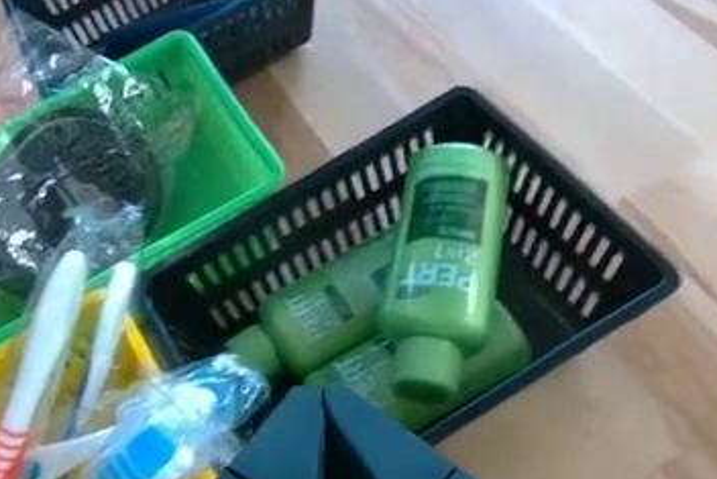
1. Can the hand, opened 6 cm, get around the green PERT bottle at (436, 312)?
yes
2. How far off is the green PERT bottle at (436, 312) from whoever took this picture (centimeters)?
approximately 21.7 cm
